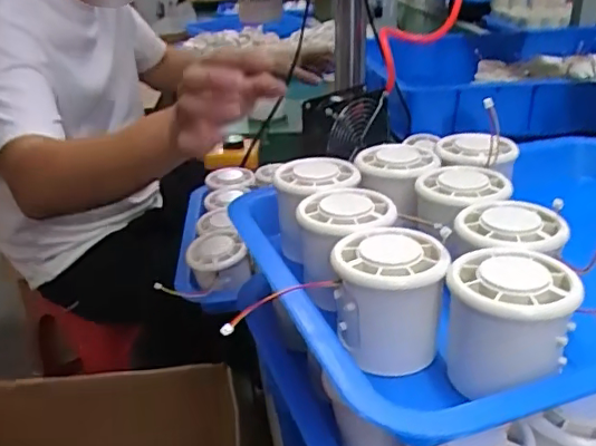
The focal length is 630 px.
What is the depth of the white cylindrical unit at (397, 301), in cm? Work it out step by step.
Opposite edges: (390, 227), (390, 377)
Physical span ≈ 7.7 cm
Span in pixels = 377 - 227 = 150 px
Distance from the camera = focal length * physical span / span in pixels = 630 * 7.7 / 150 = 32.3 cm
